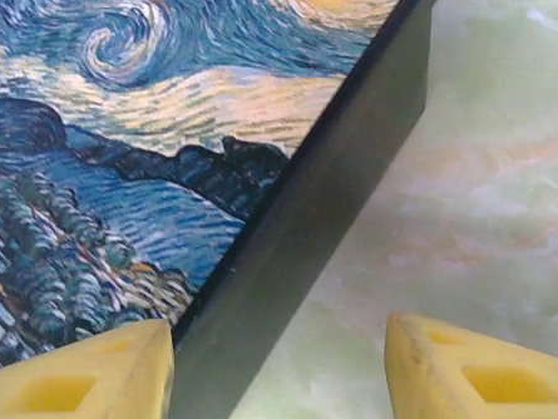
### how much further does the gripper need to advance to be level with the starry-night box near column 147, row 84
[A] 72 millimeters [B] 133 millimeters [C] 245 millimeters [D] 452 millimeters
[A] 72 millimeters

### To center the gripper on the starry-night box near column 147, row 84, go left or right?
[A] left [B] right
[A] left

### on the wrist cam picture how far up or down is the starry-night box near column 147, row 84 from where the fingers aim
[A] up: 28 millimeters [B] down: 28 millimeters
[A] up: 28 millimeters

